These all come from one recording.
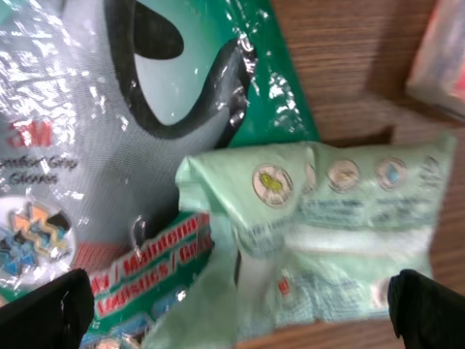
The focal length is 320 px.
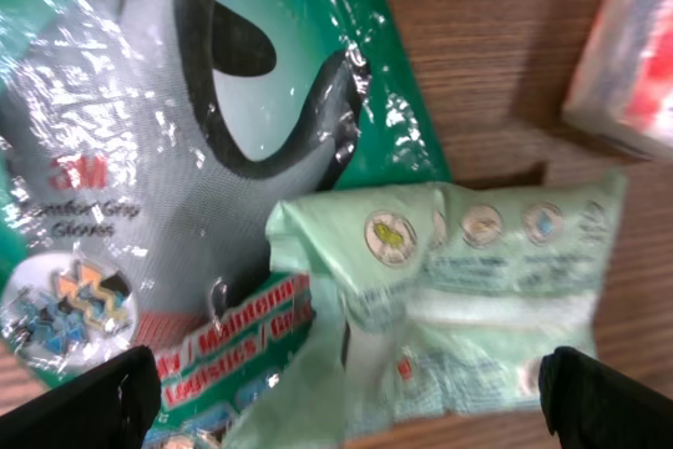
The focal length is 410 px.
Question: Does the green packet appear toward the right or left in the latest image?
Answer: right

